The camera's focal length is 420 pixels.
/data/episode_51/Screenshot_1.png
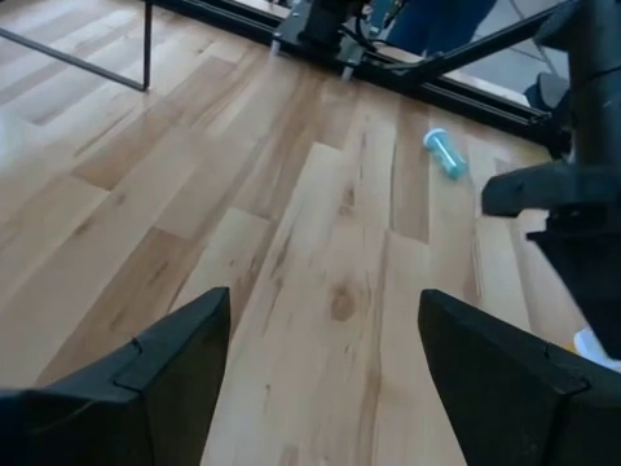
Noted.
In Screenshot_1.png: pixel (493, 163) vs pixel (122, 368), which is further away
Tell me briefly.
My answer is pixel (493, 163).
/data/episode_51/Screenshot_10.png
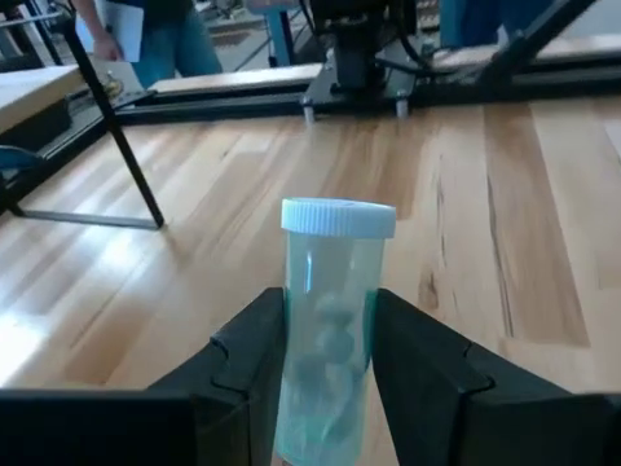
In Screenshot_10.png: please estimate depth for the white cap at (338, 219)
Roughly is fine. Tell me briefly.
Approximately 9 cm.
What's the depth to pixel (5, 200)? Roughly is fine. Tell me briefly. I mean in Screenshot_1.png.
It's roughly 29 cm from the lens.
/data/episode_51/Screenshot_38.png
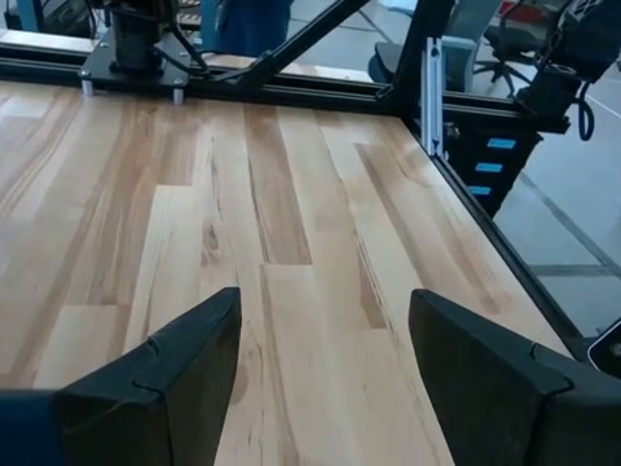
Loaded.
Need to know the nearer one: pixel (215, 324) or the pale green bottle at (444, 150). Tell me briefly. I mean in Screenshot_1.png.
Pixel (215, 324), by the look of it.
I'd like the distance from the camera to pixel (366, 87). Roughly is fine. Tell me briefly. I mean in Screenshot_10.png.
It's 48 cm away.
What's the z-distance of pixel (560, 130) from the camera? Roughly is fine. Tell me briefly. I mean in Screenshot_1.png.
About 60 cm.
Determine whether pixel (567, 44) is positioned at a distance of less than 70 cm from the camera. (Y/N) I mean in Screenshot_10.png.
Y
